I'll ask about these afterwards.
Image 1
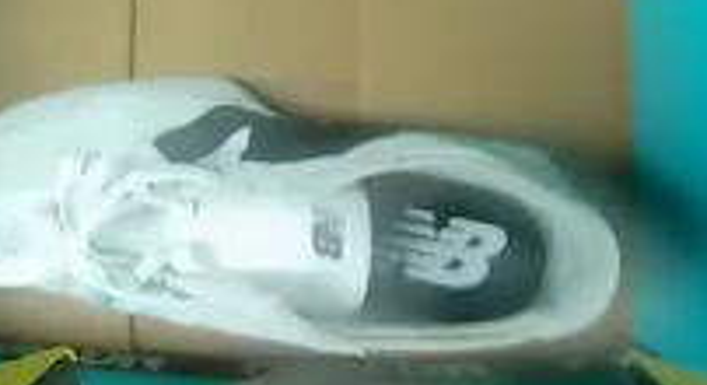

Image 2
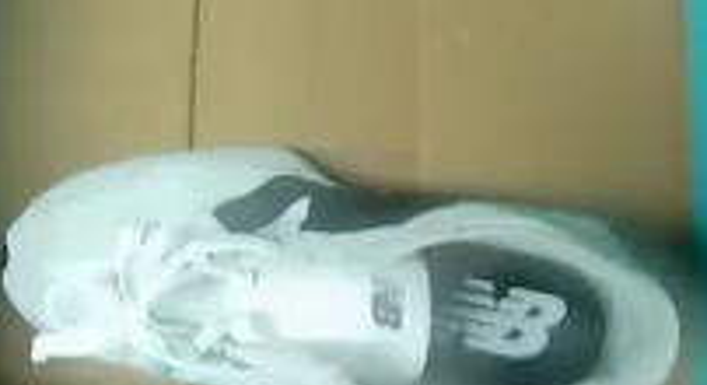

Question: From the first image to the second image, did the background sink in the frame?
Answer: yes

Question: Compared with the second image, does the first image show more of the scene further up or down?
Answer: down

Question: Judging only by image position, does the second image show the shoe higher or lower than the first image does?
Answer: lower

